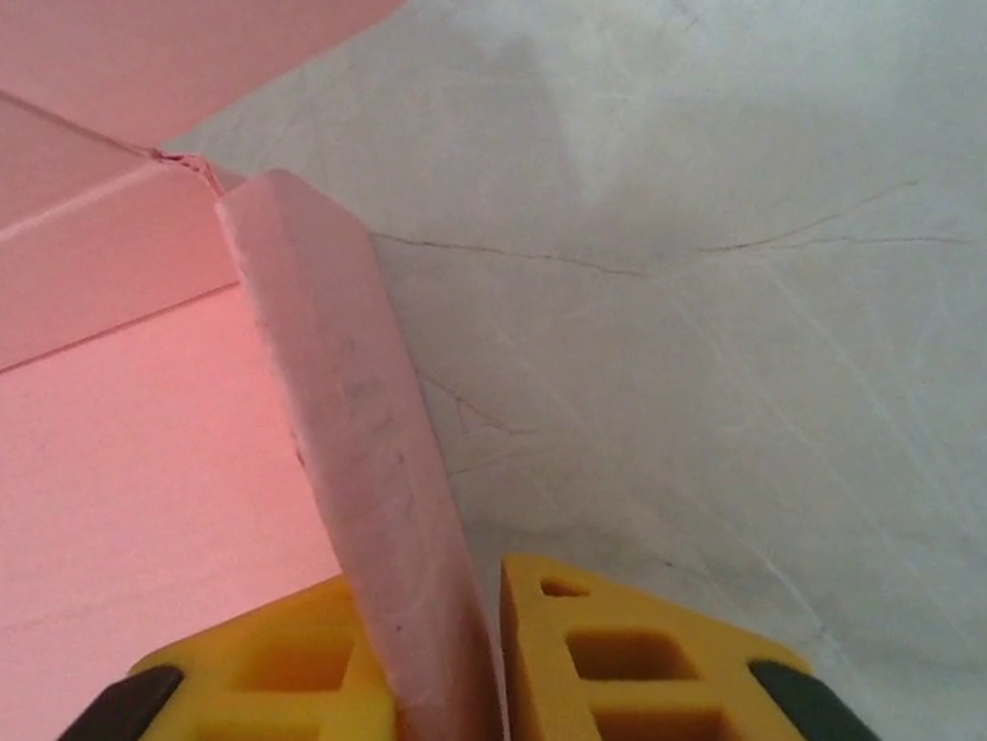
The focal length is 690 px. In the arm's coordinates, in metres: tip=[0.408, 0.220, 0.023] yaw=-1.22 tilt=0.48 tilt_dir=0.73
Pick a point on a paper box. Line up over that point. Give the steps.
Paper box: pixel (148, 445)
Spot straight below the gripper: (462, 593)
Offset right in the picture ≈ -0.055 m
Offset up in the picture ≈ 0.017 m
Picture right, in the arm's axes = (cos(yaw), sin(yaw)) = (cos(-1.22), sin(-1.22)) = (0.344, -0.939)
Picture up, in the arm's axes = (-sin(yaw), cos(yaw)) = (0.939, 0.344)
Move = offset right × picture right + offset up × picture up = -0.055 × (0.344, -0.939) + 0.017 × (0.939, 0.344) = (-0.003, 0.057) m
Goal = tip + move = (0.408, 0.220) + (-0.003, 0.057) = (0.405, 0.277) m
Length of the move = √((-0.003)² + 0.057²) = 0.057 m
Lined up before moving (within 0.02 m)? 0.057 ≥ 0.02, so no
